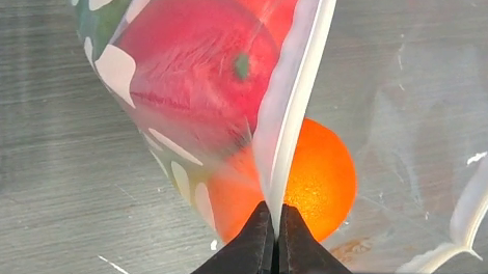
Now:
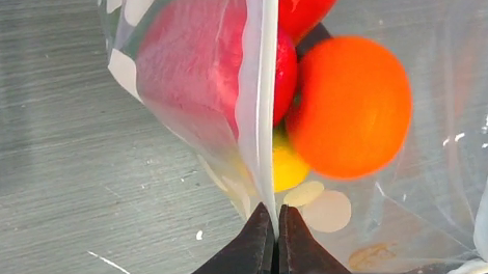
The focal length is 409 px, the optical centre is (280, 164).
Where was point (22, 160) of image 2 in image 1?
[38, 155]
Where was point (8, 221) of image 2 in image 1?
[19, 218]
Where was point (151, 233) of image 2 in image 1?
[164, 239]
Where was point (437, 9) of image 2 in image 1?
[459, 26]
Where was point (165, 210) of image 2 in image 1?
[180, 216]
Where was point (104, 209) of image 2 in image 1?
[117, 211]
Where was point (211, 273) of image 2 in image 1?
on the gripper
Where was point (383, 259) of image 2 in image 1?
out of view
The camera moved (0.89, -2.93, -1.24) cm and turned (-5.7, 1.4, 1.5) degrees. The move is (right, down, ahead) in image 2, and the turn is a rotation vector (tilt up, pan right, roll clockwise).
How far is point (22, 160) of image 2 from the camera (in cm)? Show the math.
Same point in image 1: (38, 155)
Lens distortion: small
Corrected for the turn = (38, 155) rotated by (5.7, -1.4, -1.5) degrees = (22, 120)
Shift in y = 120 − 160 = -40 px
Pixels from centre = 120 − 164 = -44 px
Depth = (focal length × move down − pixels from centre × move ahead) / shift = (409 × (-2.93) − (-44) × (-1.24)) / (-40) = (-1198.37 − 54.56) / (-40) = -1252.93 / (-40) = 31.3 cm
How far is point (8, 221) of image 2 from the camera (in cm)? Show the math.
Same point in image 1: (19, 218)
Lens distortion: small
Corrected for the turn = (19, 218) rotated by (5.7, -1.4, -1.5) degrees = (8, 185)
Shift in y = 185 − 221 = -36 px
Pixels from centre = 185 − 164 = 21 px
Depth = (focal length × move down − pixels from centre × move ahead) / shift = (409 × (-2.93) − 21 × (-1.24)) / (-36) = (-1198.37 − (-26.04)) / (-36) = -1172.33 / (-36) = 32.6 cm
